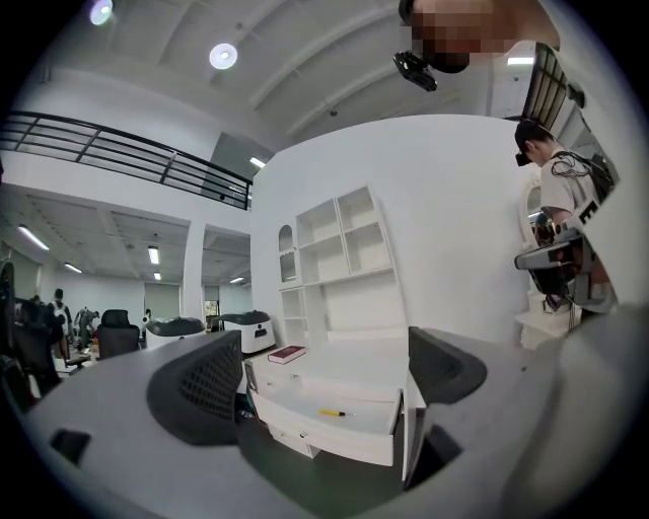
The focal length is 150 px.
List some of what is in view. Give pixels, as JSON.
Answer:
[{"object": "screwdriver", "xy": [332, 413]}, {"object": "drawer", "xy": [326, 442]}]

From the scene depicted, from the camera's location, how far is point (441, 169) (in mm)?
963

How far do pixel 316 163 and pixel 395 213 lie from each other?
3.984 ft

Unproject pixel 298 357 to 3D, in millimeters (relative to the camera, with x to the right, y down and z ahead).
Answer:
(-194, 681, 923)

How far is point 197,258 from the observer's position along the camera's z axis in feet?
5.478

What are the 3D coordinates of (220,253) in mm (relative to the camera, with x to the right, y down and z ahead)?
(-2515, -84, 3189)

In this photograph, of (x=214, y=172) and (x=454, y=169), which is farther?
(x=214, y=172)

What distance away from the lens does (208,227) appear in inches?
75.59

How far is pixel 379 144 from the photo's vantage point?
1286 millimetres

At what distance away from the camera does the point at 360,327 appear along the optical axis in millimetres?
1200

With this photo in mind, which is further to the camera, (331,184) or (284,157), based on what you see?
(284,157)

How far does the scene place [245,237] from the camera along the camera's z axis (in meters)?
2.534

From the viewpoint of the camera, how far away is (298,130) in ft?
12.674

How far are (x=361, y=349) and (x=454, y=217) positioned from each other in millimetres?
1149

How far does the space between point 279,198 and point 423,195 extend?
5.933ft

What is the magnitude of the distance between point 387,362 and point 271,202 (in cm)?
234.7

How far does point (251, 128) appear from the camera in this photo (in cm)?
288.9

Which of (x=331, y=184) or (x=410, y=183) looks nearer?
(x=410, y=183)
